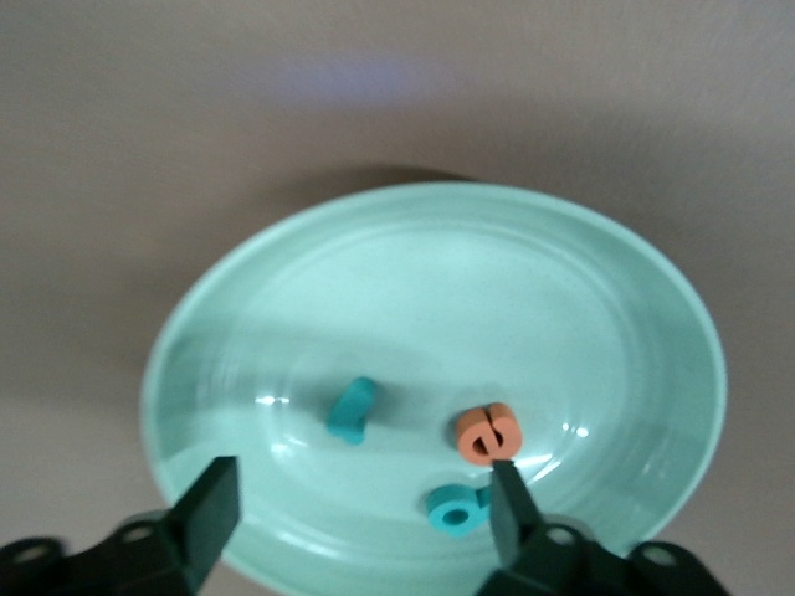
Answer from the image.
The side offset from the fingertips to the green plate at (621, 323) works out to 3in right.
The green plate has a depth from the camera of 7in.
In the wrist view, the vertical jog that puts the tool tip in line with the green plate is 2in up.
